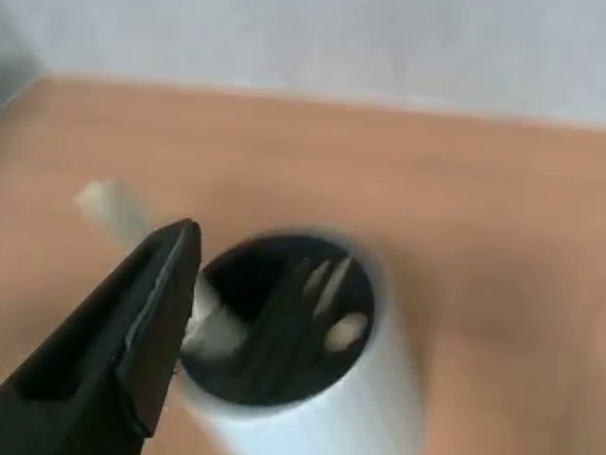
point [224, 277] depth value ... 16.4 in
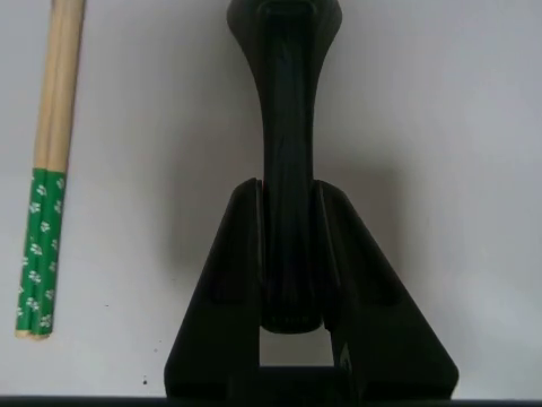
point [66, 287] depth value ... 6.5 in
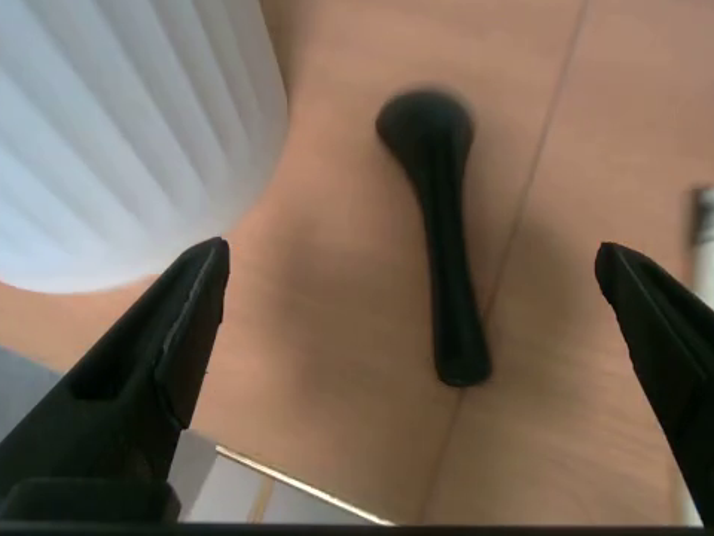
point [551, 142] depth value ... 10.6 in
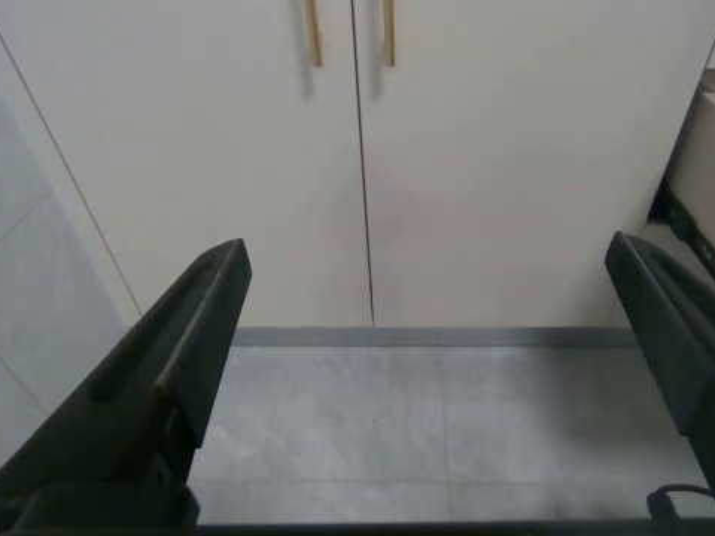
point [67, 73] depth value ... 23.7 in
